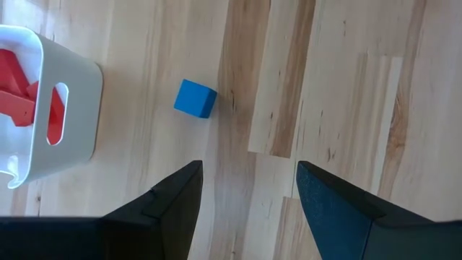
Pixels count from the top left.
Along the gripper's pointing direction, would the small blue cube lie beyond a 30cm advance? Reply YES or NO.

NO

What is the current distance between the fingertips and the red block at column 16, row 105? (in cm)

29.0cm

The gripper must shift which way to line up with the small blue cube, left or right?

left

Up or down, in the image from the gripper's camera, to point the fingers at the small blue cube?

up

